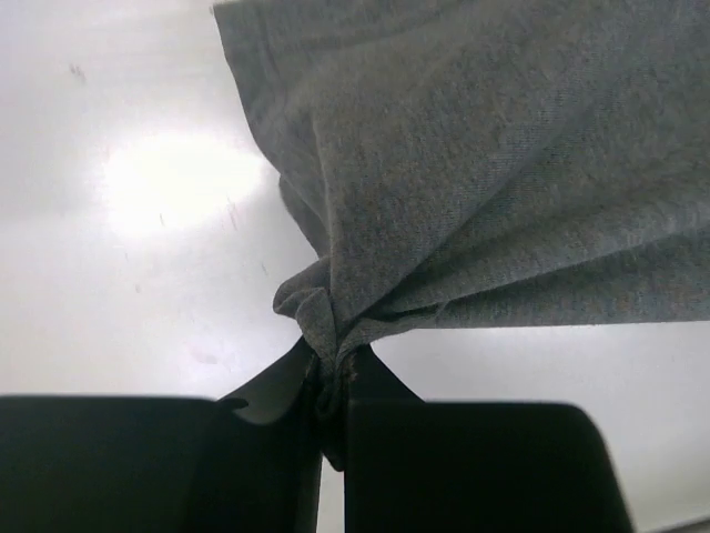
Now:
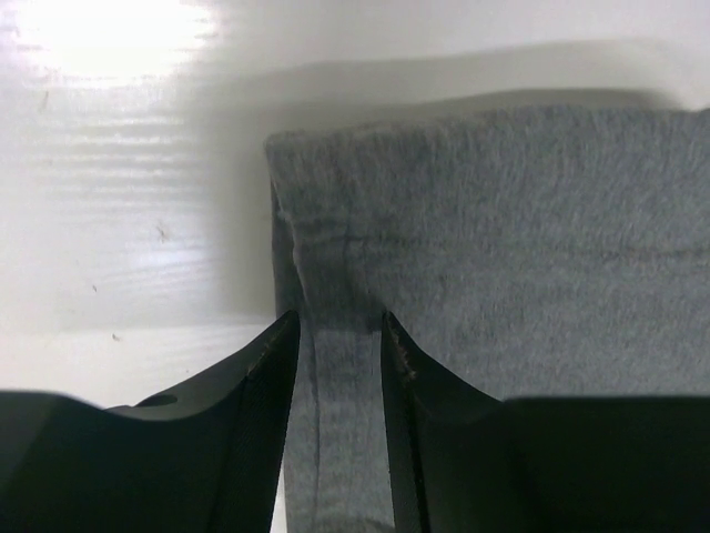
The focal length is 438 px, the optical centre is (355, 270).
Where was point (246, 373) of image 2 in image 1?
on the gripper
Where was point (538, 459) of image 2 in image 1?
on the gripper
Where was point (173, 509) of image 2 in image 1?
on the gripper
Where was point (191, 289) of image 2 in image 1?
[178, 246]
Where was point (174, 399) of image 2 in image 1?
on the gripper
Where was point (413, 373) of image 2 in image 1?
on the gripper
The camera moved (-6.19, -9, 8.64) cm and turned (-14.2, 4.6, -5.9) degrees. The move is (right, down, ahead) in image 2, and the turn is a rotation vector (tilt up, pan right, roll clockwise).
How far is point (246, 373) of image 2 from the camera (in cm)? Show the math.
Same point in image 1: it moves with the camera, so can't triangulate
Estimated depth ≈ 9.1 cm
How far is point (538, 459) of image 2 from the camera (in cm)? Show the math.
Same point in image 1: it moves with the camera, so can't triangulate
Estimated depth ≈ 3.1 cm
